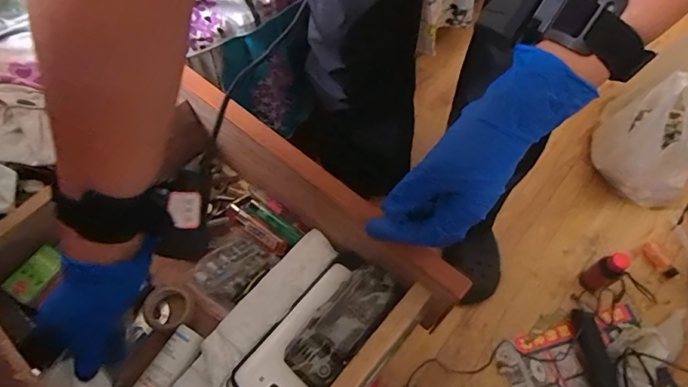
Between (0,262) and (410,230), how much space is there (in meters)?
0.40

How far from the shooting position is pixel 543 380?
771 mm

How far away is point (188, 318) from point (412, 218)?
0.28m

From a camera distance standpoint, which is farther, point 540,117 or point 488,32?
point 488,32

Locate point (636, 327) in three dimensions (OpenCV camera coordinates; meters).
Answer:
(0.537, 0.246, 0.800)

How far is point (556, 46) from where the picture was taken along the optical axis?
0.26 meters

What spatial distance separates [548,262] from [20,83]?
0.90 metres

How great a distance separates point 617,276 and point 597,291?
1.78 inches

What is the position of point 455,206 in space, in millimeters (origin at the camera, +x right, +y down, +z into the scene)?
(77, 9, 300)

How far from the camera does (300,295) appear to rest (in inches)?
17.52

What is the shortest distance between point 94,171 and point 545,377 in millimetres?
792

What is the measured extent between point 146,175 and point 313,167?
16.5 centimetres

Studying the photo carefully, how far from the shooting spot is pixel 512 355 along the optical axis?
79.4cm

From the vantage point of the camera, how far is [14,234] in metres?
0.43

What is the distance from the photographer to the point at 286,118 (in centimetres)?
76.3

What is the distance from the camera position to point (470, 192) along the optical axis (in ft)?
0.97

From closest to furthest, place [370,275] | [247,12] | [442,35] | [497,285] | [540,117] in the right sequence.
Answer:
[540,117], [370,275], [247,12], [497,285], [442,35]

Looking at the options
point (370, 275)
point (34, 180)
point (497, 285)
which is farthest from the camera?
point (497, 285)

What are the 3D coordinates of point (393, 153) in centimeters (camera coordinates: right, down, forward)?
(8.8, -7.1, 77.2)

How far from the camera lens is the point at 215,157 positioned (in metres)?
0.56

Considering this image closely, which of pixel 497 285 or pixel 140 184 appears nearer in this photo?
pixel 140 184

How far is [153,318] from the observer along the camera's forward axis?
47.0 cm

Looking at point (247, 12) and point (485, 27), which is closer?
point (485, 27)
